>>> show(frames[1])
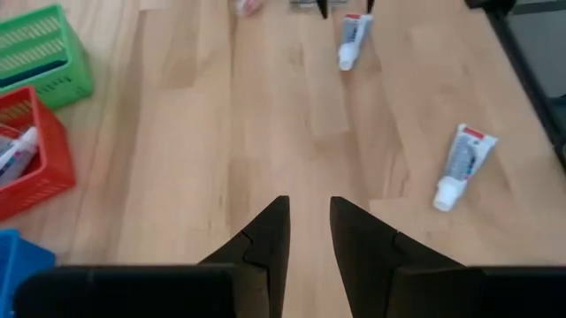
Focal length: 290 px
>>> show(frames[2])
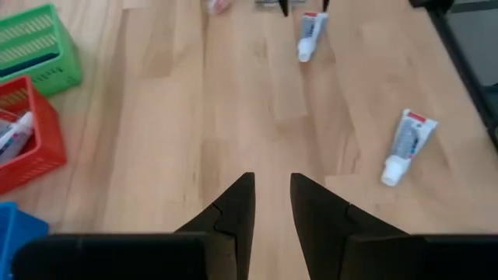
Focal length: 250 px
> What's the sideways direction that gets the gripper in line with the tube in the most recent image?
Right
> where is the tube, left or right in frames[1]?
Right
